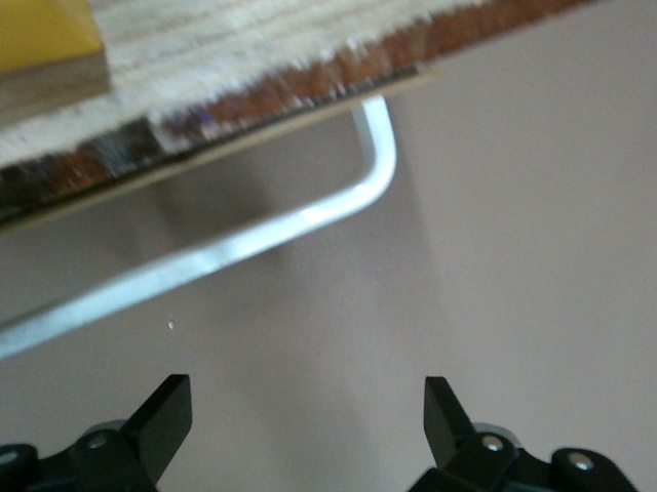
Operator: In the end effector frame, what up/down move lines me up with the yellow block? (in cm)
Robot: Up: 14.4 cm.
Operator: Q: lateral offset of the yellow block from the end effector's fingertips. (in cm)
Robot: Left: 9.5 cm.
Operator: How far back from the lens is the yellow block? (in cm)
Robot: ~14.5 cm.
